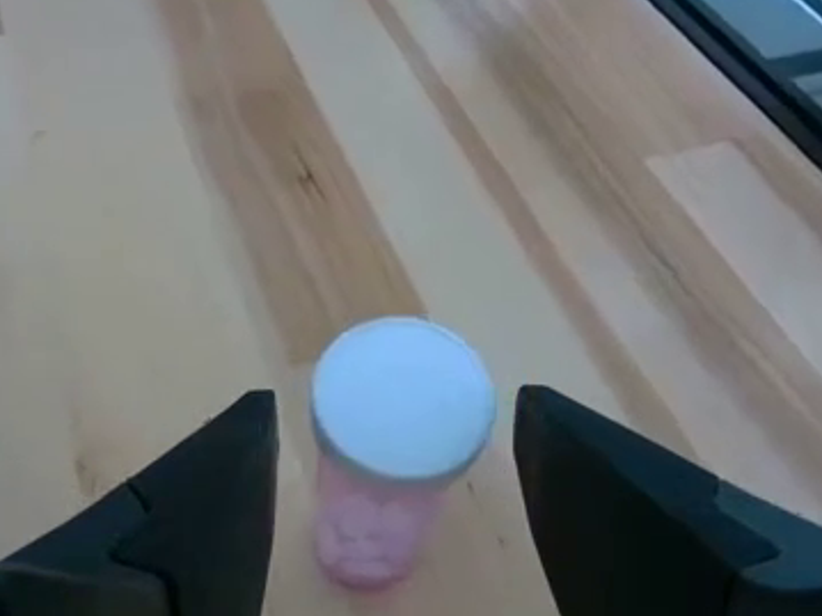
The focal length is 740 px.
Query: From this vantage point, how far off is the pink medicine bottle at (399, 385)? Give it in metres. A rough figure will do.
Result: 0.11 metres from the camera.
